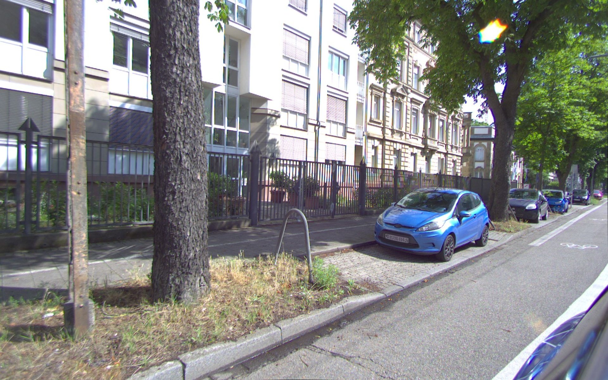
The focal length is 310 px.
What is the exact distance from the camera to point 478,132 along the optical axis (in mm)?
44379

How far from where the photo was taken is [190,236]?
23.9ft

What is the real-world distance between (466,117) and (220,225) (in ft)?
117

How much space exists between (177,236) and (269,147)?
10.1 m

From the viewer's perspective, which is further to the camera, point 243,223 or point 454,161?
point 454,161

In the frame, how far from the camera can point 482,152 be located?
146 feet

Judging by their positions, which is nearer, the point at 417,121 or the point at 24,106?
the point at 24,106

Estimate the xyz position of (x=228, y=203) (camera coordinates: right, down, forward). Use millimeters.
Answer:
(-2004, 458, 8836)

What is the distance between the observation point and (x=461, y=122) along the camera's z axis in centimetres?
3521

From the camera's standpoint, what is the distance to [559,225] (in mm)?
13186

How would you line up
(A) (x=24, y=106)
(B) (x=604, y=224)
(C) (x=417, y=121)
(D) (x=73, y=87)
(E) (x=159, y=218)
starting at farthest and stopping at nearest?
(C) (x=417, y=121)
(B) (x=604, y=224)
(A) (x=24, y=106)
(E) (x=159, y=218)
(D) (x=73, y=87)

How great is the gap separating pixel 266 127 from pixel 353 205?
683 centimetres

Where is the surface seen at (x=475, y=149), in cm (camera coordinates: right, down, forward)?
(2489, -504, 4456)

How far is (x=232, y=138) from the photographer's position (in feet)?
62.4

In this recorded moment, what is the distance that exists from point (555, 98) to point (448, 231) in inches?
681

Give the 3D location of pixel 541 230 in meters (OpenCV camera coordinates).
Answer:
(8.86, 1.55, 11.55)

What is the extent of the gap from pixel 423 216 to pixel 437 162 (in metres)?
27.4

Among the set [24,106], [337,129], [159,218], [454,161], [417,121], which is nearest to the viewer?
[159,218]

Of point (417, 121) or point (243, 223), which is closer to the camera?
point (243, 223)

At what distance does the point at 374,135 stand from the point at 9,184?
20.3m

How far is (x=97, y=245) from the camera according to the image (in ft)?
19.7

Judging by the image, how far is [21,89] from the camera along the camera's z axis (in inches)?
389

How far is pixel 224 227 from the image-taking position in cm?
828
